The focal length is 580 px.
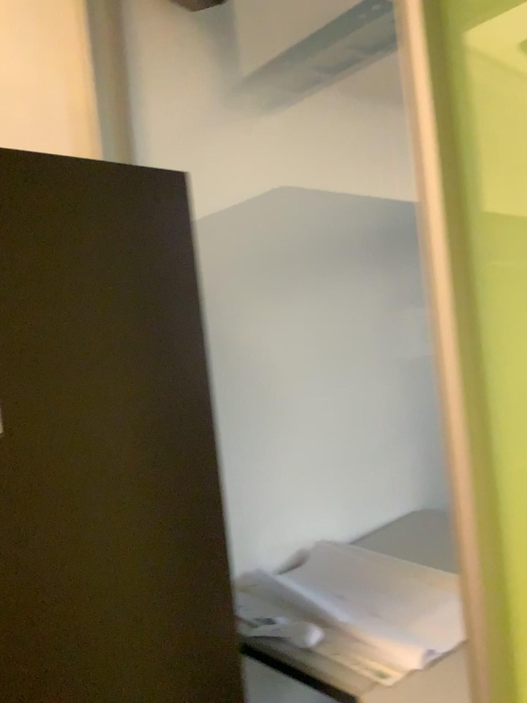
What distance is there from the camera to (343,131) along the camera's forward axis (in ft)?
7.52

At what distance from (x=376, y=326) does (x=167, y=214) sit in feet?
4.92

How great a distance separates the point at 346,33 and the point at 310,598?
6.76 feet

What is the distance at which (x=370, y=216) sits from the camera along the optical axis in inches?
95.2

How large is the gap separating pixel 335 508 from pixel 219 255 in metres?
1.03

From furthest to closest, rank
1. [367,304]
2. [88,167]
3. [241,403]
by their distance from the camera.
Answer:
[367,304] → [241,403] → [88,167]

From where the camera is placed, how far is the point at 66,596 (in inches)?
36.1

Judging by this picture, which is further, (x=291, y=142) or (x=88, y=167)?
(x=291, y=142)

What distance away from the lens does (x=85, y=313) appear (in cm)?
97

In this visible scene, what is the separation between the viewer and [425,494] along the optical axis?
2.39m

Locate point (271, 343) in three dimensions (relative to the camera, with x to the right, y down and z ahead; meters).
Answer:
(0.03, 0.00, 2.03)

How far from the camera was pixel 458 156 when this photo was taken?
2.87 ft

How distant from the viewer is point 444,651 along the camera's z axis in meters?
1.38

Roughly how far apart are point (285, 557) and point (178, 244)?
1318mm

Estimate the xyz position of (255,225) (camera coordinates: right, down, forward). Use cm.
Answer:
(-2, -41, 201)

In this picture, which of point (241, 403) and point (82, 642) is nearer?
point (82, 642)

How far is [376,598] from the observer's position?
170 cm

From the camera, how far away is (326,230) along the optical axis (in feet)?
7.36

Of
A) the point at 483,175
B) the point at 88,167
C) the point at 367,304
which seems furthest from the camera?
the point at 367,304

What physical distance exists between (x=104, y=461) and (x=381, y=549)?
142 centimetres

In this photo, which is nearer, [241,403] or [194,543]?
[194,543]

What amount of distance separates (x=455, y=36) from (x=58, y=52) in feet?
3.74

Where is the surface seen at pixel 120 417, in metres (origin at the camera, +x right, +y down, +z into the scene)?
(-0.24, 0.13, 1.01)
